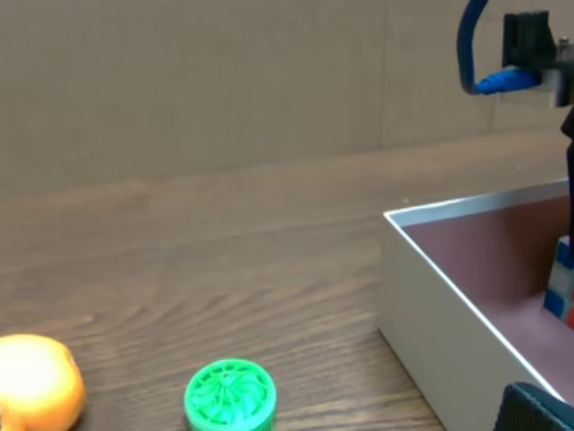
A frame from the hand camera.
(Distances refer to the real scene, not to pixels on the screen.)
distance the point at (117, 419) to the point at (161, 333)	2.9 inches.
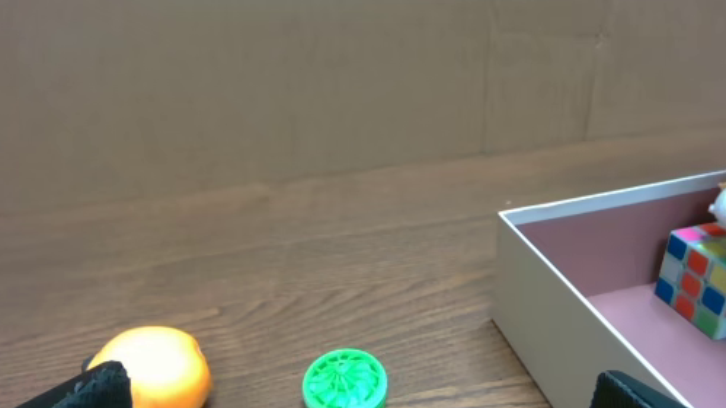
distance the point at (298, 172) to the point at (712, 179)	16.8 inches.
